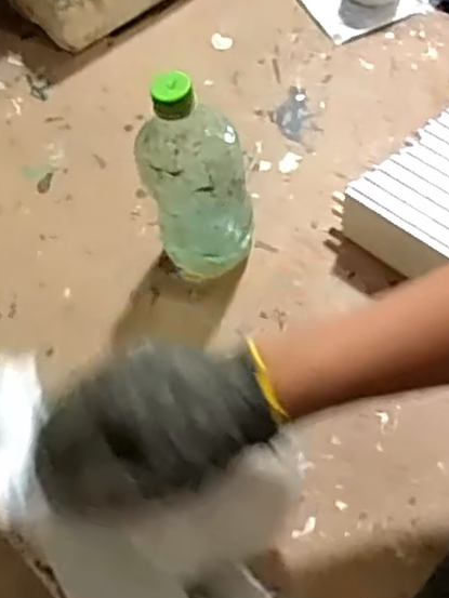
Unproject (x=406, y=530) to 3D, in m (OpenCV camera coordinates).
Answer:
(0.133, 0.169, 0.542)

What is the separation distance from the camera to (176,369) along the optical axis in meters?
0.429

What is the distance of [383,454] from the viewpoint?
575 mm

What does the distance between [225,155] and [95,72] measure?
1.069 ft

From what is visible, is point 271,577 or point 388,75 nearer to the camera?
point 271,577

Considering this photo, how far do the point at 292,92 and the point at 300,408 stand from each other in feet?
1.488

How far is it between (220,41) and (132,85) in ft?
0.393

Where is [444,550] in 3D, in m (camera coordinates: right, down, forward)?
(0.159, 0.181, 0.535)

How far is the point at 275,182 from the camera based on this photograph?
0.726m

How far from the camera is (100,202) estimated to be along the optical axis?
73.7 centimetres

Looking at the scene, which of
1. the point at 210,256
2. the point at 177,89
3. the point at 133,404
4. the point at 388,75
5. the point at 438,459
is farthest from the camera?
the point at 388,75

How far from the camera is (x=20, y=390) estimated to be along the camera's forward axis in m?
0.460

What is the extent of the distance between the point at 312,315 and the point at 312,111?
0.814 ft

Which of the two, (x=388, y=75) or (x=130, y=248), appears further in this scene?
(x=388, y=75)

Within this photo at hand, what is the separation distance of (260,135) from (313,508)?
37.9cm

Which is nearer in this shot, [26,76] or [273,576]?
[273,576]

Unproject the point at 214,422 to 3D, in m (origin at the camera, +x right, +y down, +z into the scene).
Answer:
(-0.005, 0.067, 0.406)

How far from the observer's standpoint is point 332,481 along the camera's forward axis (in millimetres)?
567

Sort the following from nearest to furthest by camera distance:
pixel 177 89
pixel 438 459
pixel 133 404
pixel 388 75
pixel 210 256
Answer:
pixel 133 404, pixel 177 89, pixel 438 459, pixel 210 256, pixel 388 75

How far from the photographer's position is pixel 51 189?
743 millimetres

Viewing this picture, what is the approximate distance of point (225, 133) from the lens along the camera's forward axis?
561 mm

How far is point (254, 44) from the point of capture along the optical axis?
2.720ft

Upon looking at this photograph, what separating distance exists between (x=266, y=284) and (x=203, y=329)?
0.069 meters
